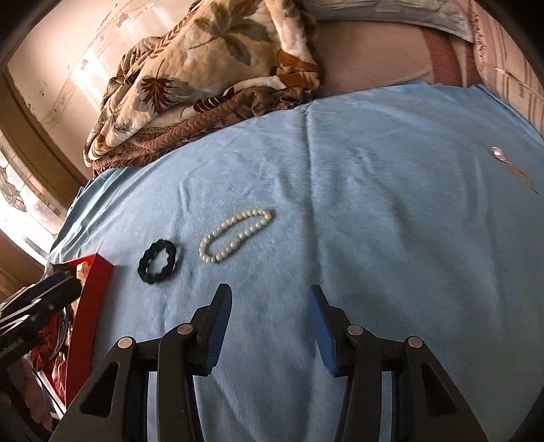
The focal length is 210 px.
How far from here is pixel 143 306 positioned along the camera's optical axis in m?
0.180

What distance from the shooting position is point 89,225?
1.282 ft

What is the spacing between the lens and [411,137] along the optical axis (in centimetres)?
17.5

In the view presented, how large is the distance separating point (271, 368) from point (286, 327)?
0.097 ft

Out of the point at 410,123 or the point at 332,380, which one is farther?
the point at 410,123

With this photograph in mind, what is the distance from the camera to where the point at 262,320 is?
13.5 centimetres

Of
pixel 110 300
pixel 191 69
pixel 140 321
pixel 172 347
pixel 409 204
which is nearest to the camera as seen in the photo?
pixel 172 347

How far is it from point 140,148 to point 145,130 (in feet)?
0.218

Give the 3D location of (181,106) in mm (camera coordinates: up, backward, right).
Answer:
(251, -326, -171)

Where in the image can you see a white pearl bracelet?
(235, 235)

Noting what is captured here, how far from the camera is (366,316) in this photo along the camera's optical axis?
0.111 m

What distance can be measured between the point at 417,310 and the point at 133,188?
1.591 feet

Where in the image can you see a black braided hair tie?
[157, 261]

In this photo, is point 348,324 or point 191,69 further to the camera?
point 191,69

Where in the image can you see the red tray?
[92,299]

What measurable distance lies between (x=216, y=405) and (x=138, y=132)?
1.747ft

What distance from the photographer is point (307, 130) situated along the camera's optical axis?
0.246 m

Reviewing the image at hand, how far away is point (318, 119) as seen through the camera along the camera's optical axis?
0.255m

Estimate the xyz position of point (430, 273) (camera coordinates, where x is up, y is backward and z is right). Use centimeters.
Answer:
(-2.5, -10.5, 10.7)

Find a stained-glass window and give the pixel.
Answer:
[20, 201]

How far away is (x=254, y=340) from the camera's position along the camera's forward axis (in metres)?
0.129
